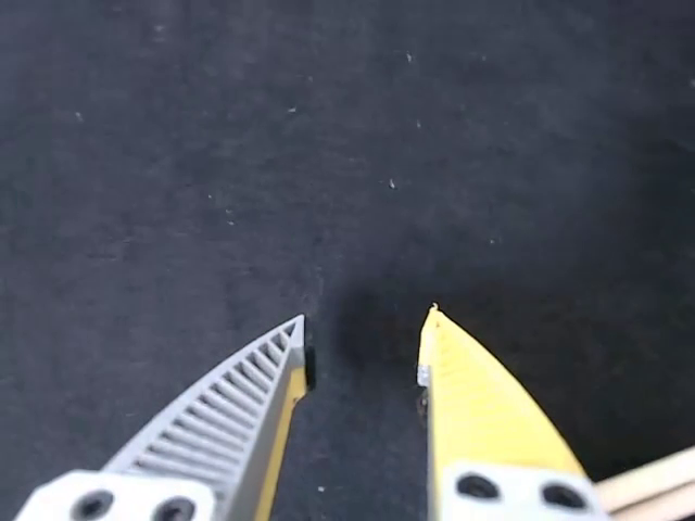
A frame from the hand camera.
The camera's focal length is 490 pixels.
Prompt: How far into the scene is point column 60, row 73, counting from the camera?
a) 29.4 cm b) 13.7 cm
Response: b

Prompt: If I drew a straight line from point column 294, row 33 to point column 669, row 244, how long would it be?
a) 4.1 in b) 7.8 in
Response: a

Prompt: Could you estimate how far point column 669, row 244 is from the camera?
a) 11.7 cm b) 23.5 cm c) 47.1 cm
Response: a

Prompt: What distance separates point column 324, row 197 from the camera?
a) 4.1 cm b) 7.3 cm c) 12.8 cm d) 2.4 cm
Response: c

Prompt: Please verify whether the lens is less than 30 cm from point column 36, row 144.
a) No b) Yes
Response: b

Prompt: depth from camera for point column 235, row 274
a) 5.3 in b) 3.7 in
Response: a

